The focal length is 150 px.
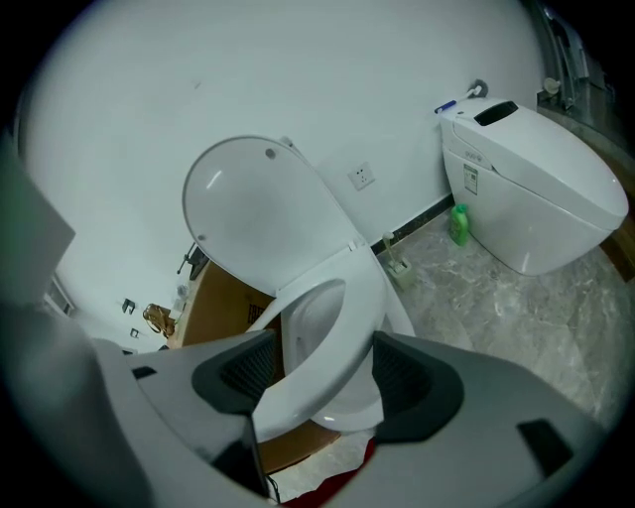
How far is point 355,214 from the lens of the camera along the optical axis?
0.64 meters

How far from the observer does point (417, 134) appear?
41.7 centimetres

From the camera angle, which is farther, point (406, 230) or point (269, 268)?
point (406, 230)

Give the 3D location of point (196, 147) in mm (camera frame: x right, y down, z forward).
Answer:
(-399, -354, 341)

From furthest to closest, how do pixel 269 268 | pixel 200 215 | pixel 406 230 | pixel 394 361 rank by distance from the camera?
pixel 406 230 → pixel 269 268 → pixel 200 215 → pixel 394 361

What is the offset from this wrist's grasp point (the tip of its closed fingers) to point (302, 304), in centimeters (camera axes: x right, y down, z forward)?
(-4.8, 9.8, 34.9)

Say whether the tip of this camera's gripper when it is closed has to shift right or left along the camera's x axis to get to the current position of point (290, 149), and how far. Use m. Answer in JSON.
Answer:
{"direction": "left", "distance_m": 0.048}

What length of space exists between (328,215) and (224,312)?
432 mm

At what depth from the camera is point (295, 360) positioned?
351 mm

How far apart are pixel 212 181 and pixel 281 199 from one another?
0.15m

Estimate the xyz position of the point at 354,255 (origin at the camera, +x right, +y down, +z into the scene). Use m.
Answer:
(0.090, -0.001, 0.377)

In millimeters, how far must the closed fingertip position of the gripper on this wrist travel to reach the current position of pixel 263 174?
287

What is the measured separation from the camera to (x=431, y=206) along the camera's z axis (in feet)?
2.17

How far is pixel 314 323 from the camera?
1.566 ft

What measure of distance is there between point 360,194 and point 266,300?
58.4 cm

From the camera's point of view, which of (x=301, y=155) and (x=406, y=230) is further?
(x=406, y=230)

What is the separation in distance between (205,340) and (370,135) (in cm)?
81.8

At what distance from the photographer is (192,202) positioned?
0.28m

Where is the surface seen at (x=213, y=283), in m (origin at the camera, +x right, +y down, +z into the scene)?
(-0.354, 0.092, 0.437)

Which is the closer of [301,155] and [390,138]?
[301,155]

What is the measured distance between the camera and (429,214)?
694 millimetres

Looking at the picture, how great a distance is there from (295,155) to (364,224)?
50.3 cm

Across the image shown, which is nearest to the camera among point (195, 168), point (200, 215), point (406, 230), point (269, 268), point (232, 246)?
point (195, 168)

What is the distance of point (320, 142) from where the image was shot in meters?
0.42

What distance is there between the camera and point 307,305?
463 millimetres

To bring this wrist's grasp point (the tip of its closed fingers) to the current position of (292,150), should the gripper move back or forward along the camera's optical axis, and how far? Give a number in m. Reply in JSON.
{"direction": "forward", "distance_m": 0.136}

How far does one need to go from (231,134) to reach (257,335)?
554mm
